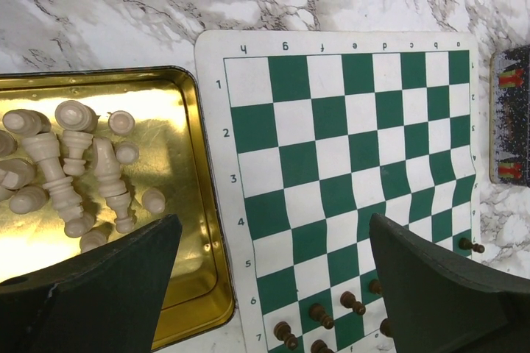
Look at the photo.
(1) What's the fingertip-to-target distance if the target is the dark brown pawn seen at (350,303)?
[a] 20.9cm
[b] 7.4cm
[c] 10.5cm
[d] 14.8cm
Solution: a
(2) teleop check: sideways distance from claw to the board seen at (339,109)?
[a] 5.6cm right
[b] 5.6cm left
Solution: a
(3) How far would my fingertips travel in a straight line to get to the gold tin seen at (23,244)?
[a] 9.4cm
[b] 16.9cm
Solution: b
(4) Along the gripper's pointing direction, would the board lie beyond a 30cm advance?
[a] No
[b] Yes
Solution: a
